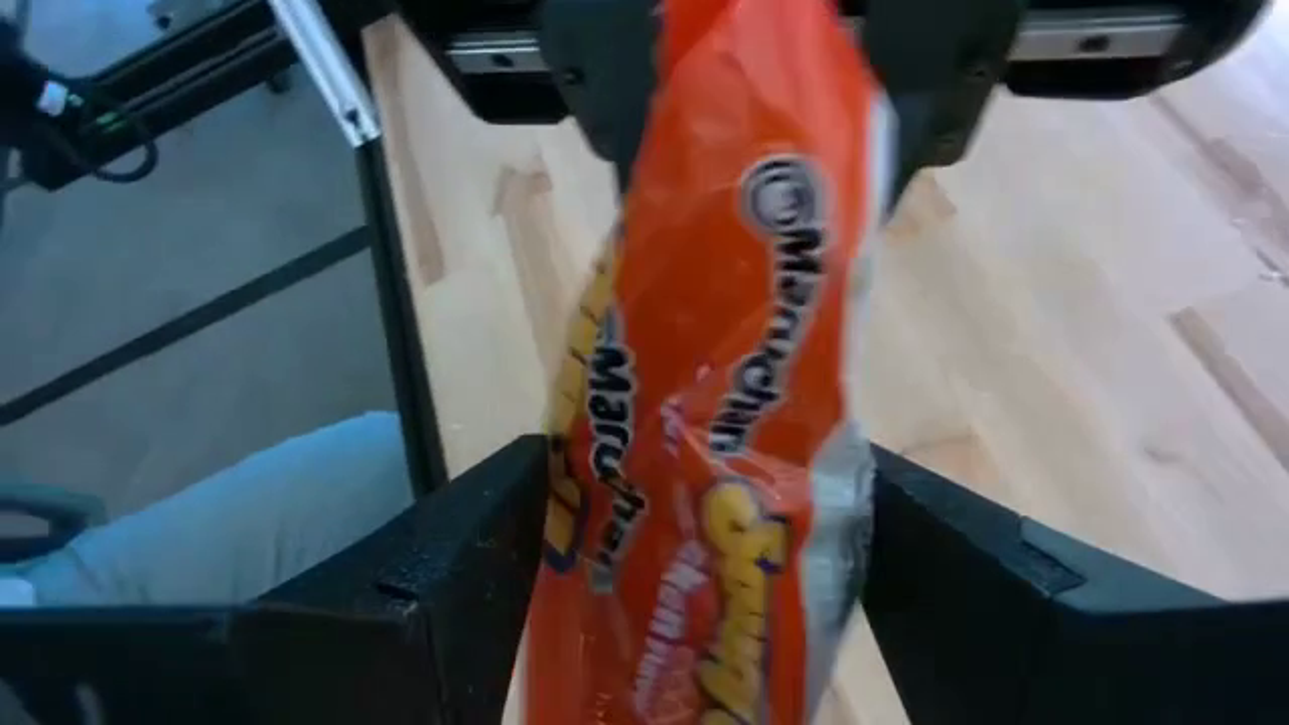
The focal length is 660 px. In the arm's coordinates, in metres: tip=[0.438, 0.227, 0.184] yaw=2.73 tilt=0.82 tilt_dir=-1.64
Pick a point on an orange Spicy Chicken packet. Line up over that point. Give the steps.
Orange Spicy Chicken packet: at (709, 514)
Spot straight below the gripper: (702, 475)
Gap right in the picture ~ 0.007 m
Gap up in the picture ~ -0.011 m
Picture right, in the arm's axes = (cos(yaw), sin(yaw)) = (cos(2.73), sin(2.73)) = (-0.916, 0.400)
Picture up, in the arm's axes = (-sin(yaw), cos(yaw)) = (-0.400, -0.916)
Move = gap right * picture right + gap up * picture up = 0.007 * (-0.916, 0.400) + (-0.011) * (-0.400, -0.916) = (-0.002, 0.013) m
Target = tip + move = (0.438, 0.227) + (-0.002, 0.013) = (0.436, 0.240) m
Distance to move = sqrt((-0.002)**2 + 0.013**2) = 0.013 m
Lined up already (within 0.02 m)? 0.013 < 0.02, so yes
